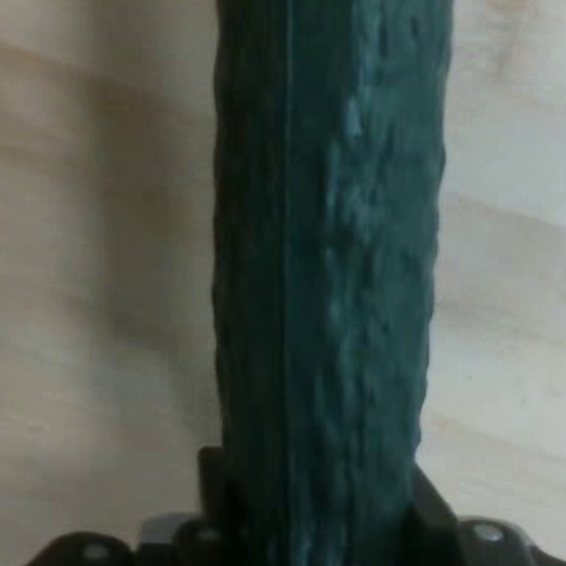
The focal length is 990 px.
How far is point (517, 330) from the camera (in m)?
0.22
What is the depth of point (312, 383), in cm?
13.9
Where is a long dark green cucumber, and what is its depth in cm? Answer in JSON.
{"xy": [334, 14], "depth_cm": 12.6}
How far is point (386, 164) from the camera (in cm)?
13.2
